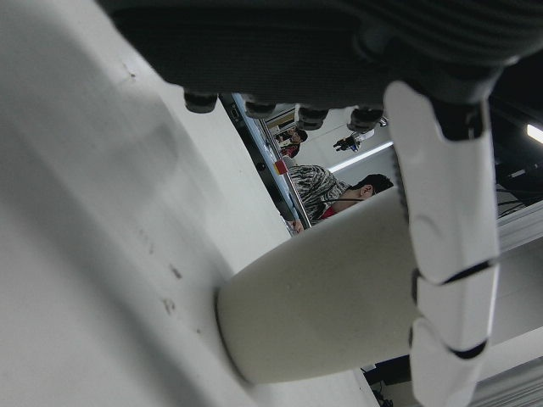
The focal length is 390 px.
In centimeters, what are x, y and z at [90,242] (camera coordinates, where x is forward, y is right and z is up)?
(11.8, -5.5, -1.2)

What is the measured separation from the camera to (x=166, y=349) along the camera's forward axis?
13.4 centimetres

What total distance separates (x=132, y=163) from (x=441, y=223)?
13.5 centimetres

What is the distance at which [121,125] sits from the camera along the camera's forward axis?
0.179 meters

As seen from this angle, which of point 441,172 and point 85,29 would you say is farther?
point 85,29

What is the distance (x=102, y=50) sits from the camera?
0.195m

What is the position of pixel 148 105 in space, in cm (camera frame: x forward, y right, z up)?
(22.8, -7.3, 5.6)

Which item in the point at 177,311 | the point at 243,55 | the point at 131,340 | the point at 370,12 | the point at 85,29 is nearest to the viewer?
the point at 370,12

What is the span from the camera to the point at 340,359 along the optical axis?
17.0cm

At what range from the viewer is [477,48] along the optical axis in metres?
0.062

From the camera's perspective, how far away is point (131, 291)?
0.128 metres

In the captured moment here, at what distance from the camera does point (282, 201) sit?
0.758 m

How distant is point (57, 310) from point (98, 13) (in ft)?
0.601

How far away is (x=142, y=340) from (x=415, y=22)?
113mm

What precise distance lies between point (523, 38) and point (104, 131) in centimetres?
14.6

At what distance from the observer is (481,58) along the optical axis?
0.210 feet

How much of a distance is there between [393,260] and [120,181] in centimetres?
11.4

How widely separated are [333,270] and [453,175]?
0.101 m

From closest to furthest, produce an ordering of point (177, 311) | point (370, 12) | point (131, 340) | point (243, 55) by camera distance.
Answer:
point (370, 12) → point (243, 55) → point (131, 340) → point (177, 311)

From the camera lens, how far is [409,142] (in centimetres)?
7.8

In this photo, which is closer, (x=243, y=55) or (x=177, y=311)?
(x=243, y=55)

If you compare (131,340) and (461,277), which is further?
(131,340)

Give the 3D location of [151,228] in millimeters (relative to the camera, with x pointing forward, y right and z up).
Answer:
(162, -50, -11)
